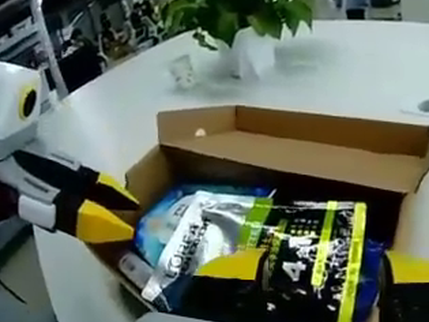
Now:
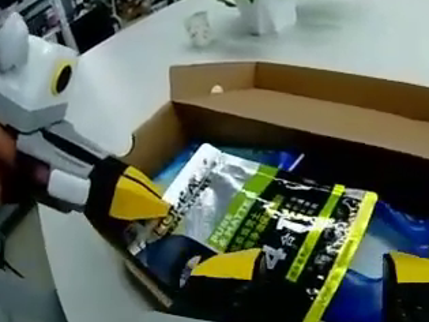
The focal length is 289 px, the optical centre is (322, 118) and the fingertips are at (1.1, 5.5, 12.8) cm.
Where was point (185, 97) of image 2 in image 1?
[172, 140]
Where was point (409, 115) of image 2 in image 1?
[373, 149]
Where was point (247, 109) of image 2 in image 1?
[228, 151]
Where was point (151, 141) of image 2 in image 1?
[143, 181]
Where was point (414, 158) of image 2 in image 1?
[369, 189]
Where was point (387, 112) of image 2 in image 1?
[354, 148]
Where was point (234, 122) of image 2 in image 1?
[217, 163]
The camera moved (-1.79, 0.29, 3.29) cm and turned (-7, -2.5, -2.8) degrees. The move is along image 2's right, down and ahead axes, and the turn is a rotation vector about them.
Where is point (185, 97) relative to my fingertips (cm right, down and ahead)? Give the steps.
Match in image 1: (172, 140)
Lens distortion: too large to triangulate
Depth ≈ 29.9 cm
Right of the camera ≈ -15.3 cm
Down from the camera ≈ -2.4 cm
From the fingertips = (right, down, depth) − fingertips = (-15.3, -2.4, 29.9) − (1.1, 5.5, 12.8) = (-16.4, -7.9, 17.1) cm
Would closing now pinch that exact spot? no
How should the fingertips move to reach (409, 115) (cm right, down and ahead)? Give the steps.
Match in image 1: (373, 149)
Lens distortion: too large to triangulate
Depth ≈ 32.1 cm
Right of the camera ≈ 10.0 cm
Down from the camera ≈ -0.4 cm
From the fingertips = (right, down, depth) − fingertips = (10.0, -0.4, 32.1) − (1.1, 5.5, 12.8) = (8.9, -5.9, 19.3) cm
Would closing now pinch that exact spot? no
